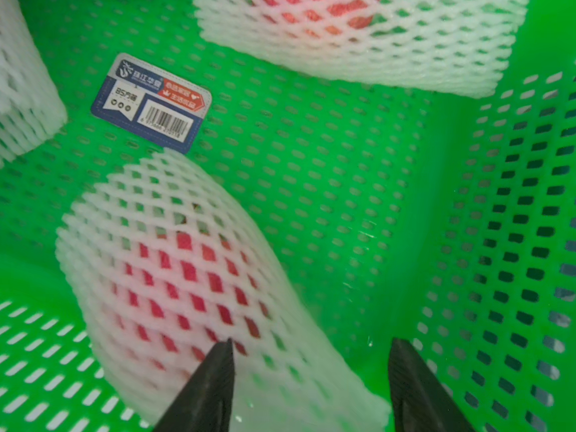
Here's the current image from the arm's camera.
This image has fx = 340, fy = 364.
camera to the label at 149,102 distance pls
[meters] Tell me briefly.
The depth of the label at 149,102 is 0.174 m.
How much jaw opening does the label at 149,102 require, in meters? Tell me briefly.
The width of the label at 149,102 is 0.034 m.
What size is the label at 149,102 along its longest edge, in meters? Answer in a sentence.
The physical length of the label at 149,102 comes to roughly 0.054 m.
